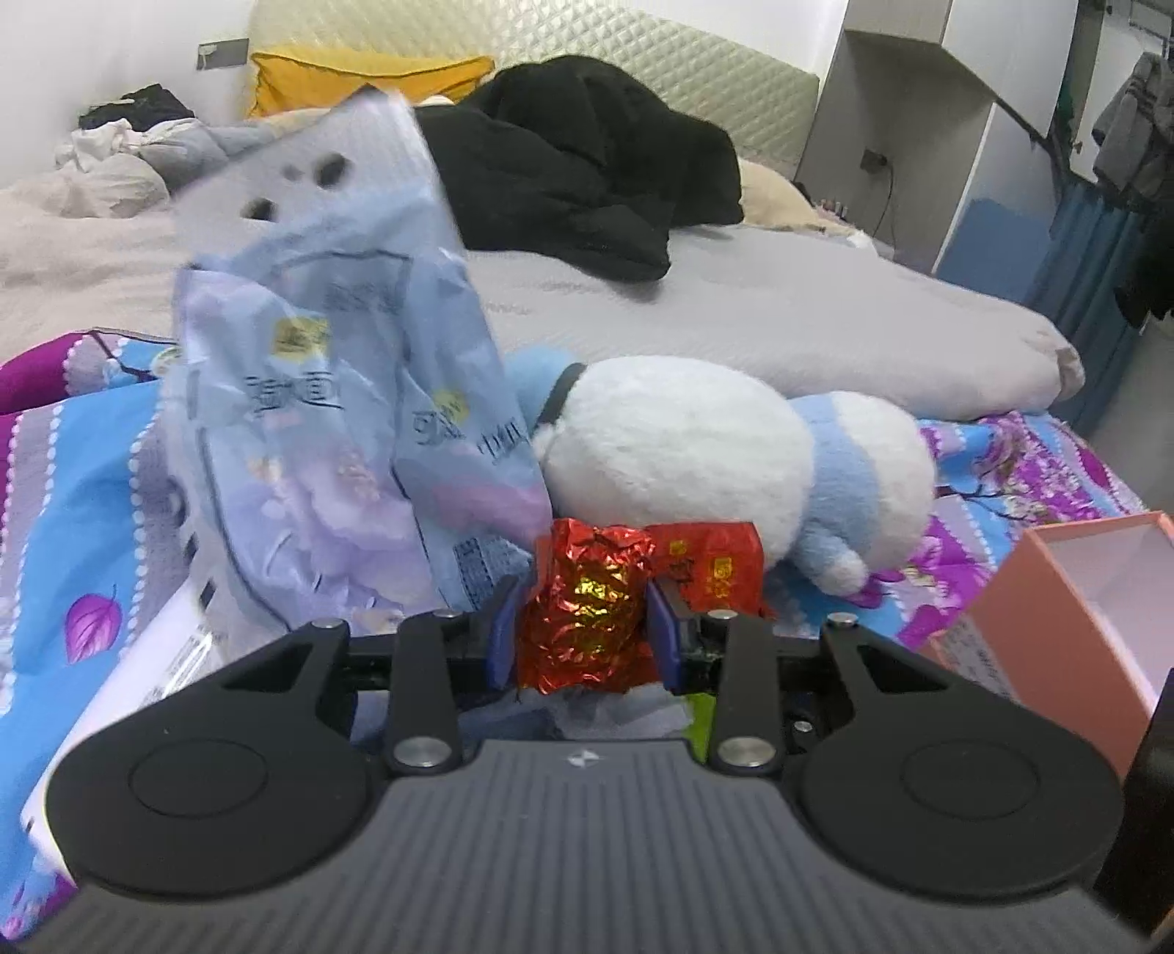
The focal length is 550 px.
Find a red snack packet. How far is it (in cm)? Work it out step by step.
Pixel: (580, 634)
Opposite edges: (584, 523), (587, 685)
Span in pixels = √((587 - 584)² + (685 - 523)²) = 162 px
Physical span ≈ 4.6 cm
Depth = focal length × physical span / span in pixels = 550 × 4.6 / 162 = 15.6 cm
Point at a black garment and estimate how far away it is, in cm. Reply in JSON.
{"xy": [564, 160], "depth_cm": 51.7}
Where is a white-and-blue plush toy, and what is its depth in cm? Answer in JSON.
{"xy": [637, 442], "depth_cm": 23.2}
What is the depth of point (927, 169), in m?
1.526
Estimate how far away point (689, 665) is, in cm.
9.9
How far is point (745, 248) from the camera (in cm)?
68.8
